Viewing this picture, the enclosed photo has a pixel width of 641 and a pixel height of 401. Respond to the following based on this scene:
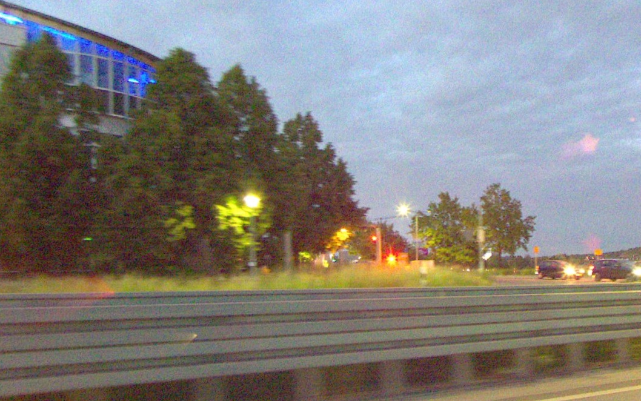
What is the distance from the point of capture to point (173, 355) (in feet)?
16.7

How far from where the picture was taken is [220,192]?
28.4 meters

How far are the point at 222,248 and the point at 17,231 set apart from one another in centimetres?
895

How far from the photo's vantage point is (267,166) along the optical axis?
3350 cm

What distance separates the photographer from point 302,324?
5.61 m

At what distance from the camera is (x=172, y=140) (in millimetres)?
28193

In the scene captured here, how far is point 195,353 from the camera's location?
17.0 ft

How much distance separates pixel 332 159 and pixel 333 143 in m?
1.37

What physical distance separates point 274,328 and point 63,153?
88.5 feet

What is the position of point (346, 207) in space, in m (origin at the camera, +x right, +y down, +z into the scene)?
(2.21, 0.58, 49.32)

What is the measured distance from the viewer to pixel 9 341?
4.62m

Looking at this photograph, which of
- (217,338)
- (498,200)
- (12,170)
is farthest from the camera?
(498,200)

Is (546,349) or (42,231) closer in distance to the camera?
(546,349)

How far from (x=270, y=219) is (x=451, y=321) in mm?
24620

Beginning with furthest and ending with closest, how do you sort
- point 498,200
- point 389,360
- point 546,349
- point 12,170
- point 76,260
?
point 498,200
point 76,260
point 12,170
point 546,349
point 389,360

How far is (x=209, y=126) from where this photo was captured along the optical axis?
3092cm

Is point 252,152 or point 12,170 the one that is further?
point 252,152

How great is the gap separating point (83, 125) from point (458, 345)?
104 feet

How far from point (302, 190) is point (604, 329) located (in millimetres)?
25920

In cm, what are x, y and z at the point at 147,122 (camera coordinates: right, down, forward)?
(-765, -332, 2843)

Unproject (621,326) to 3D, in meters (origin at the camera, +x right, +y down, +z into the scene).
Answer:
(4.19, 1.67, 7.79)

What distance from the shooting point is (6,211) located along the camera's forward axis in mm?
29719

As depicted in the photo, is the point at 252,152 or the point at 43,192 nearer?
the point at 43,192
